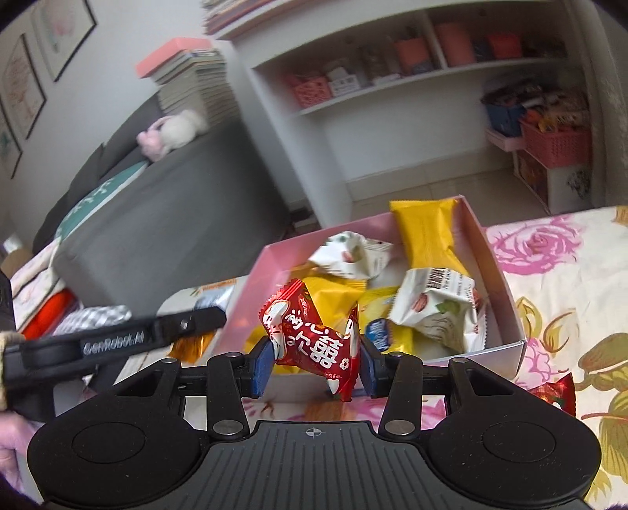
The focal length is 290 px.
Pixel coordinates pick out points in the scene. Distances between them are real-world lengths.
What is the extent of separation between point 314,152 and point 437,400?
834 mm

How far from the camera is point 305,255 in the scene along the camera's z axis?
1.201 ft

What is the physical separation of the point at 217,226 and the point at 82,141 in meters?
1.155

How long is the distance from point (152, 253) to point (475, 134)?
3.696 ft

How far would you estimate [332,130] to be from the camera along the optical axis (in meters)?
1.014

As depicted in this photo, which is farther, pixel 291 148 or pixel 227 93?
pixel 227 93

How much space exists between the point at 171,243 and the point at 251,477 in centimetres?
67.4

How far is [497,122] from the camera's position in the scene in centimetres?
77.3

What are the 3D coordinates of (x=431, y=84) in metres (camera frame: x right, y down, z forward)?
(0.411, -0.658, 0.822)

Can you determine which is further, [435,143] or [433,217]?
[435,143]

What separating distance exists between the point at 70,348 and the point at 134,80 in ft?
4.403

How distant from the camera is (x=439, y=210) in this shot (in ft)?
0.845

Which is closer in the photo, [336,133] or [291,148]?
[291,148]

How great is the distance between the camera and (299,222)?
1197 mm

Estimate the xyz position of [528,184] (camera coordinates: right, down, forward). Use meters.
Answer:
(0.741, -0.301, 0.789)

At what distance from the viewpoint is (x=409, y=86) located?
849 millimetres

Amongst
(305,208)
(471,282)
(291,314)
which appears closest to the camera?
(291,314)

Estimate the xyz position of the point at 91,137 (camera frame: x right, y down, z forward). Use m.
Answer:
(-1.140, -0.684, 1.053)

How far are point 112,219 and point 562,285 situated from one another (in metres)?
0.703

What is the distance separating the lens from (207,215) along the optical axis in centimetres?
74.6

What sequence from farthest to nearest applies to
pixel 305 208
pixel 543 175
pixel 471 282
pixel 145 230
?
pixel 305 208 > pixel 543 175 > pixel 145 230 > pixel 471 282

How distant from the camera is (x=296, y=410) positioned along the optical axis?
0.726ft

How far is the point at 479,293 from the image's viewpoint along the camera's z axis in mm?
226
